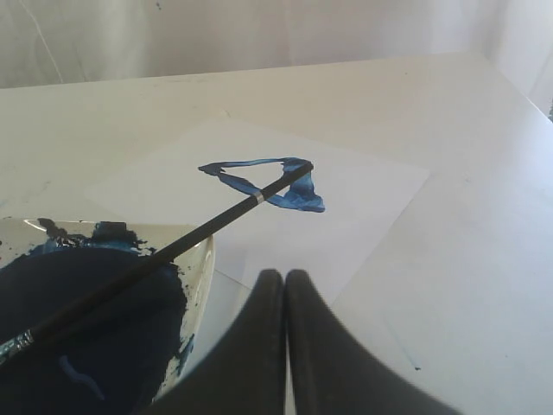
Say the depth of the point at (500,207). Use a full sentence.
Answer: From the look of it, the point at (500,207) is 15.0 inches from the camera.
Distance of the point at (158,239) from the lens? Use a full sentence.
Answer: The point at (158,239) sits 14.5 inches from the camera.
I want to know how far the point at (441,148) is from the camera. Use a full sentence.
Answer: The distance from the camera to the point at (441,148) is 18.4 inches.
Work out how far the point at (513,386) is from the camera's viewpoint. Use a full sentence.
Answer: The point at (513,386) sits 10.0 inches from the camera.
